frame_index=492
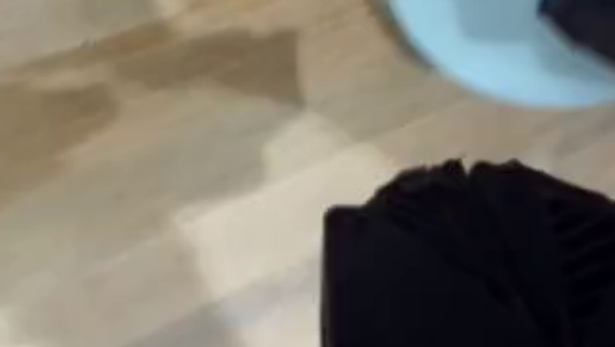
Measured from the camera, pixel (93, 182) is 292 mm away.
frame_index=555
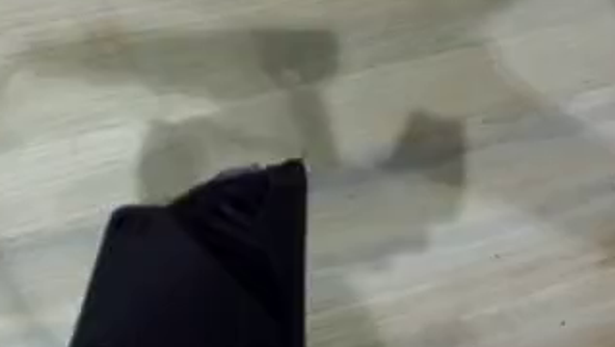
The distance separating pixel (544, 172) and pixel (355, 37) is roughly 151 mm.
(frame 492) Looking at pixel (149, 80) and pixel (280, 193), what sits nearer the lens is pixel (149, 80).
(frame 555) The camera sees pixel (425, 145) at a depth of 437 mm.
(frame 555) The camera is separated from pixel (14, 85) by 391 mm.
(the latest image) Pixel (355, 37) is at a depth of 421 mm.
